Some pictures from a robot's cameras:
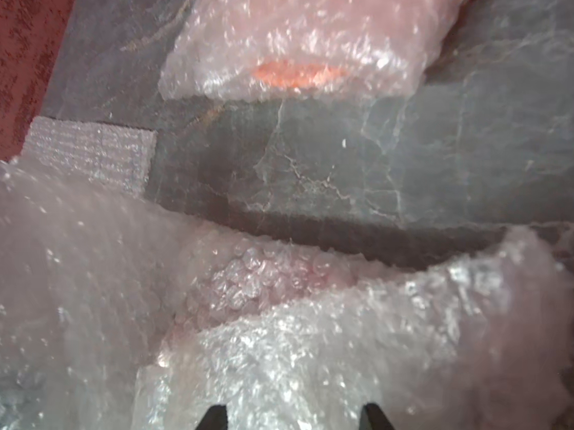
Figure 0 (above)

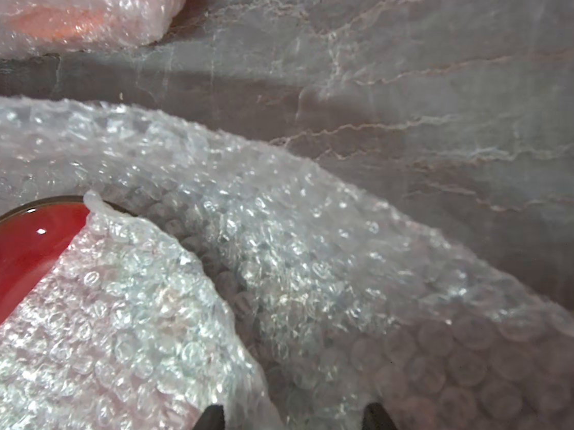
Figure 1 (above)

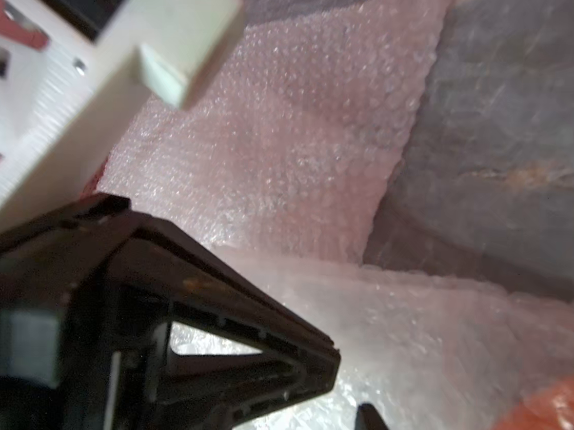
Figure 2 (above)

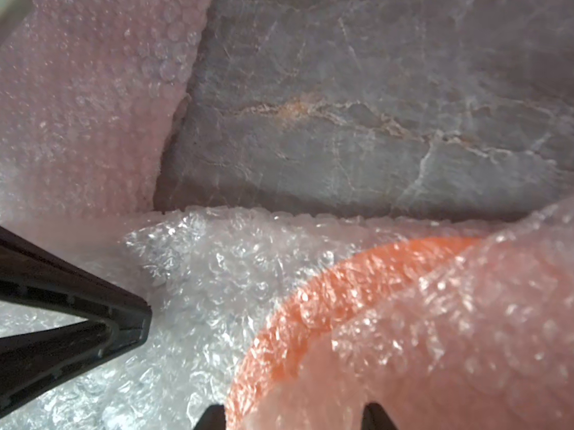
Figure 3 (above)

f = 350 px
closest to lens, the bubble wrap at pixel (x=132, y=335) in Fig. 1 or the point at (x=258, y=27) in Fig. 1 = bubble wrap at pixel (x=132, y=335) in Fig. 1
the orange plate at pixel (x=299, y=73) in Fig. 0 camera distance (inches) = 6.1
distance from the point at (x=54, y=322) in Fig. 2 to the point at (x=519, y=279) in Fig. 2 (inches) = 6.2
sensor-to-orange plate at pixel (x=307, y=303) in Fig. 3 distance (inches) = 4.7
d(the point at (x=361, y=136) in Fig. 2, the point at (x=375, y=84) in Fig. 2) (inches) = 1.3
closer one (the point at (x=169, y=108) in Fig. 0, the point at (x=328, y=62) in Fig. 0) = point at (x=328, y=62) in Fig. 0
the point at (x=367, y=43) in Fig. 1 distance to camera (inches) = 5.3
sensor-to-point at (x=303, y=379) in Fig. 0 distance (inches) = 4.5
